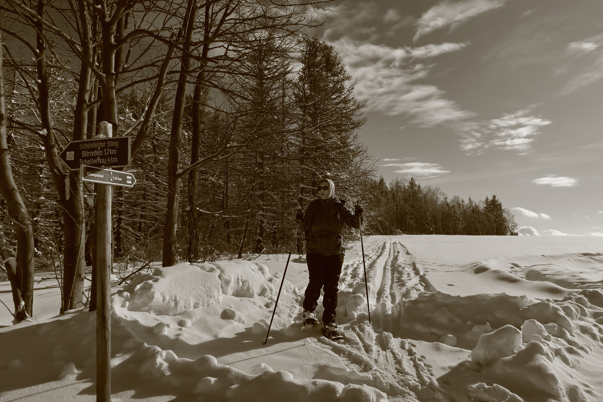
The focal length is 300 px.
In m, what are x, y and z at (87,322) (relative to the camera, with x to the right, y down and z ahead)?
(-2.42, 1.38, 3.37)

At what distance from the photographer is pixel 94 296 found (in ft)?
14.5

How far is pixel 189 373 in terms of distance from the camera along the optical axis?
2611mm

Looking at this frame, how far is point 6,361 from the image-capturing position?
115 inches

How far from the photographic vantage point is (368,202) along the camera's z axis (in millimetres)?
17422

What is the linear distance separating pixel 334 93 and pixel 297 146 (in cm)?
334

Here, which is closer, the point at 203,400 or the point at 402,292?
the point at 203,400

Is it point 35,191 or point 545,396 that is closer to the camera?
point 545,396

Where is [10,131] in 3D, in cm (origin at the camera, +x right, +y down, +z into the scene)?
(-594, -142, 607)

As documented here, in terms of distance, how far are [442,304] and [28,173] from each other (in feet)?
41.2

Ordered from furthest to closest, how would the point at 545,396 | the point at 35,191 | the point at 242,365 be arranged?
1. the point at 35,191
2. the point at 242,365
3. the point at 545,396

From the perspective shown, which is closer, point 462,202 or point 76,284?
point 76,284

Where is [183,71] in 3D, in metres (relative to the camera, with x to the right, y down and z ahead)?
(-1.97, -2.17, 4.99)

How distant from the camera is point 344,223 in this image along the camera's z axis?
164 inches

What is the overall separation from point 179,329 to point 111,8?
212 inches

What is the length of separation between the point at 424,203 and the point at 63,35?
209 feet

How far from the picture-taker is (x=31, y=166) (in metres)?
7.45

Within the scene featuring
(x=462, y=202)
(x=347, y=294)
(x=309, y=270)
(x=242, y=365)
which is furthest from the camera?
(x=462, y=202)

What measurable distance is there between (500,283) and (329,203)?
14.1 ft

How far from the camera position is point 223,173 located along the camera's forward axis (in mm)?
15680

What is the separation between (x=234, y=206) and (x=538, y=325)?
10707 mm

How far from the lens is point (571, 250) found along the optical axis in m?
13.2

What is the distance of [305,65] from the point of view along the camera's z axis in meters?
13.3
